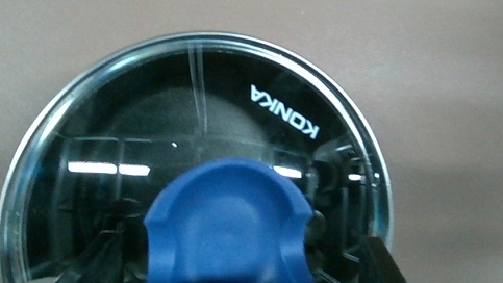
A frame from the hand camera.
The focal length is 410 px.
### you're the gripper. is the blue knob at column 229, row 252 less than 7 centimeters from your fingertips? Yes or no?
Yes.

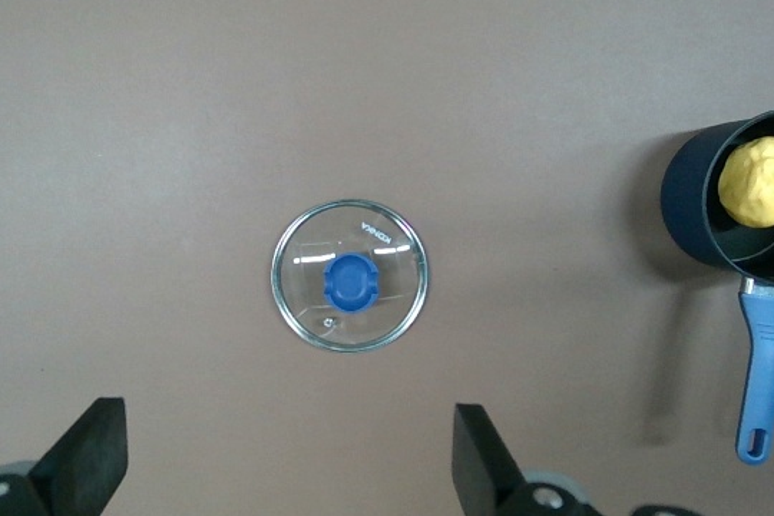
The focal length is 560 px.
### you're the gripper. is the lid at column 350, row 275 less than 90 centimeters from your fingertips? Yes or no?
Yes.

